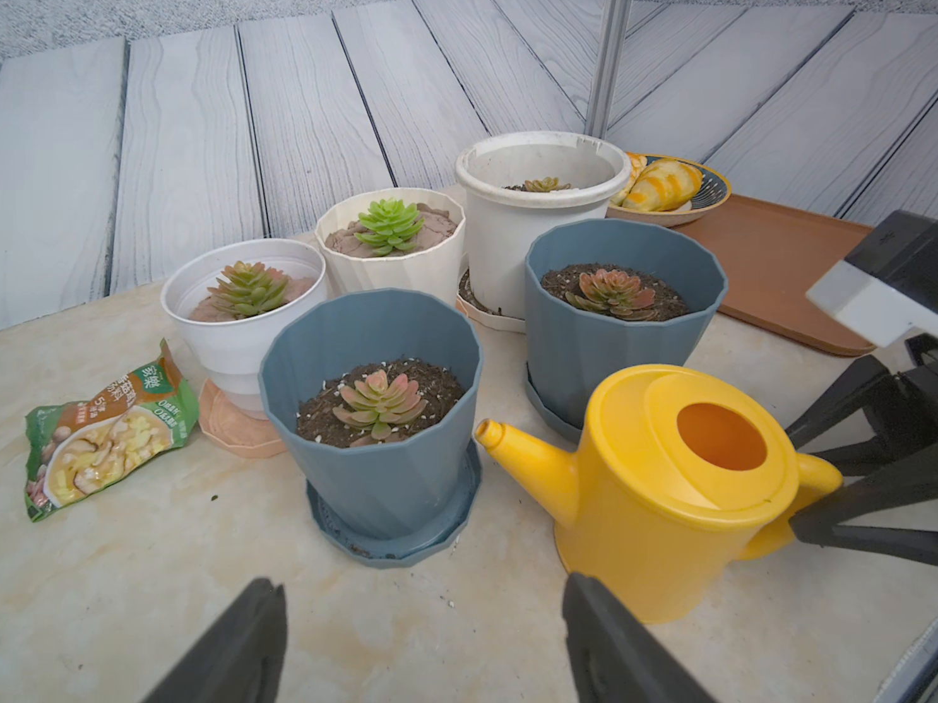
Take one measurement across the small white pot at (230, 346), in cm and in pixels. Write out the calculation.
Actual size ≈ 13.0 cm
Edge pixels: (205, 368), (273, 239)
Apparent size = sqrt((273 - 205)^2 + (368 - 239)^2) = 146 px
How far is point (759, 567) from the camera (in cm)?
27.9
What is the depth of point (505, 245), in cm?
41.4
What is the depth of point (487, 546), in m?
0.30
